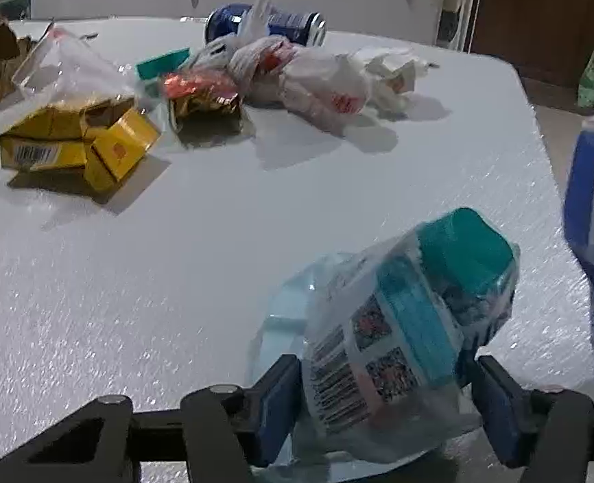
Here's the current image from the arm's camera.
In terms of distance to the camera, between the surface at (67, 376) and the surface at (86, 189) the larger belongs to the surface at (86, 189).
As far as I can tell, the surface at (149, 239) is 252 millimetres from the camera.
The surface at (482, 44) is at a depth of 2871 millimetres.
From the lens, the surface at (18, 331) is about 197 millimetres away.
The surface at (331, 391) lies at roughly 127 millimetres from the camera.
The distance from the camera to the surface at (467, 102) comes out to 423 millimetres.
